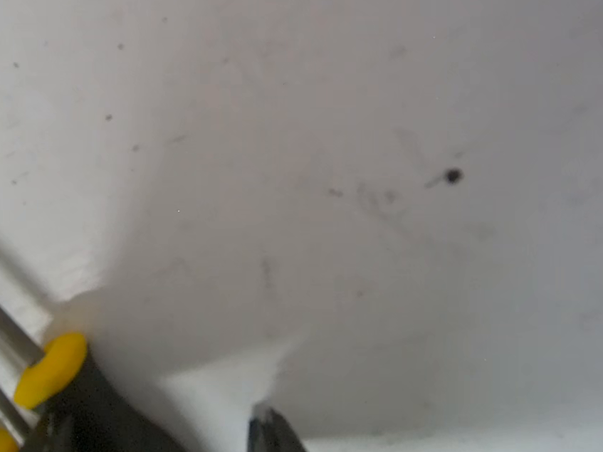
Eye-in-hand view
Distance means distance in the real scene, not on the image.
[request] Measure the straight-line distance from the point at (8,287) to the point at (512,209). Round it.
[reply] approx. 0.09 m
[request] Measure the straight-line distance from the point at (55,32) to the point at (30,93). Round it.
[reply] approx. 0.01 m
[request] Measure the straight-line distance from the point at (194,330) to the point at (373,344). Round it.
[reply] approx. 0.03 m
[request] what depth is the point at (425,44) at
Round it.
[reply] approx. 0.08 m
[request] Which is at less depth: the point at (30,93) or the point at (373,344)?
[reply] the point at (30,93)
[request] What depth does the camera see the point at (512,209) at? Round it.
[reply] approx. 0.09 m
